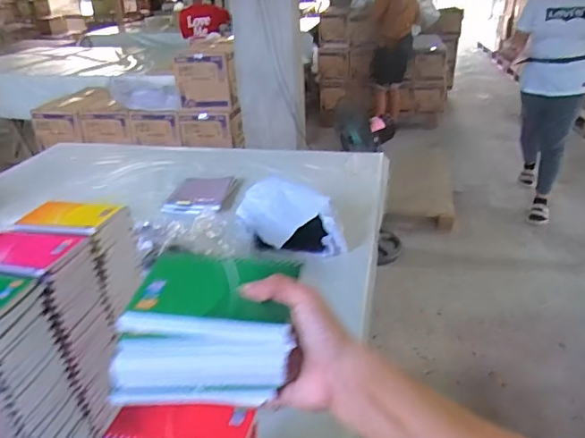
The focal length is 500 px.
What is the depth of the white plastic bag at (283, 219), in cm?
113.4
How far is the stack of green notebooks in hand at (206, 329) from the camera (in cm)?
41.4
